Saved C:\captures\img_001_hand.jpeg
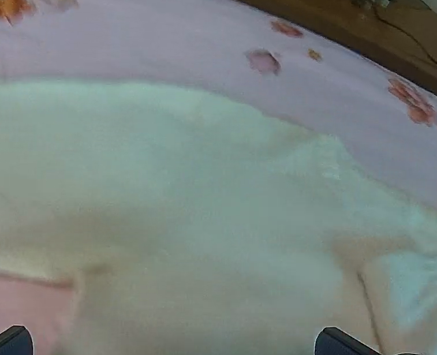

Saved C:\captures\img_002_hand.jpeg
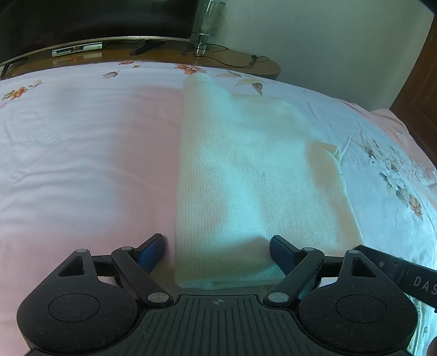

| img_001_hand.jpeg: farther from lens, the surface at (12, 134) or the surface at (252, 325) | The surface at (12, 134). |
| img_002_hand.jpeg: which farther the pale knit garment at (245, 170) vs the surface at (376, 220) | The surface at (376, 220). |
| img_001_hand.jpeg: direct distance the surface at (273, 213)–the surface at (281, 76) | 15 cm. |
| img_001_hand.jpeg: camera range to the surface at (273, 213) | 25 cm. |
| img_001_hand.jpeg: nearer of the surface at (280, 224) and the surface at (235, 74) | The surface at (280, 224). |
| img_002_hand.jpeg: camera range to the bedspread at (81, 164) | 16 cm. |
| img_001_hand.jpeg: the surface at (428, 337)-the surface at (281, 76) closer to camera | The surface at (428, 337). |
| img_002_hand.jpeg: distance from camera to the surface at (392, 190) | 30 cm. |
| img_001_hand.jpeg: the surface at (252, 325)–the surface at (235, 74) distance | 20 cm. |
